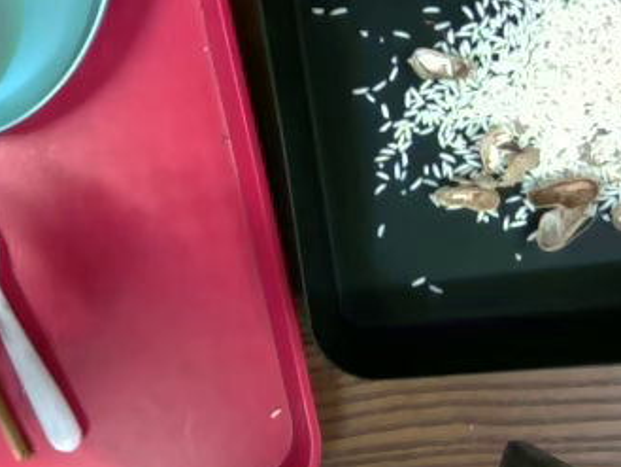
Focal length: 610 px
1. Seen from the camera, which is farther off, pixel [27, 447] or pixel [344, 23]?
pixel [27, 447]
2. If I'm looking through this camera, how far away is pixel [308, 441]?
29.7cm
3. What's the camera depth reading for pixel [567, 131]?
26.8cm
